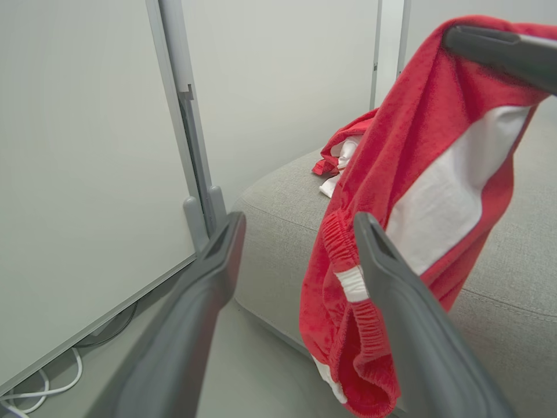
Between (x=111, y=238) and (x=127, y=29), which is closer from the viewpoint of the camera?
(x=127, y=29)

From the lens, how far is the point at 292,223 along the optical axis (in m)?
0.428

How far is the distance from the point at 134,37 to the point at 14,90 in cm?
21.4

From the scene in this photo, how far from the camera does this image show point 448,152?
0.399 ft

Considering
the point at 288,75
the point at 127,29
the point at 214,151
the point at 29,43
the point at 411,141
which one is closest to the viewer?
the point at 411,141

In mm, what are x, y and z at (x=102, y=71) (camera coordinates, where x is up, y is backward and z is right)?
(243, -515, -309)

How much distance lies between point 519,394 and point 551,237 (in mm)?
184

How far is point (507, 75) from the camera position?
10.7 cm

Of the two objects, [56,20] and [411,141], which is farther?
[56,20]

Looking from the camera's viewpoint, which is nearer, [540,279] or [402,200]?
[402,200]

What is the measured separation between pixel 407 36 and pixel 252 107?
867 mm

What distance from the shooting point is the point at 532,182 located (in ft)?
1.325

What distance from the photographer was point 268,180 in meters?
0.537

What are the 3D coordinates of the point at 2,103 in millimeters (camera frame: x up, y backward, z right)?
(153, -428, -401)

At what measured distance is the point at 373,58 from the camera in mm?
1292

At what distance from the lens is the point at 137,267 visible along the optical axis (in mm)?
676

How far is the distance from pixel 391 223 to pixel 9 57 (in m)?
0.571

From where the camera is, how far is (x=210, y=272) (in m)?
0.080

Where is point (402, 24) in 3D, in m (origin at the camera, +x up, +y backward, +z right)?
(0.797, -1.135, 0.536)

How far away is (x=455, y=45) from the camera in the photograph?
0.115 m

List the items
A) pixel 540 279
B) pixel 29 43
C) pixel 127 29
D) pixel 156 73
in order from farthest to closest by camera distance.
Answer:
pixel 156 73 → pixel 127 29 → pixel 29 43 → pixel 540 279

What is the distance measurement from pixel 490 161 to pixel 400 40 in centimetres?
135.3

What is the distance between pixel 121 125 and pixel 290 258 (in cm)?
42.0
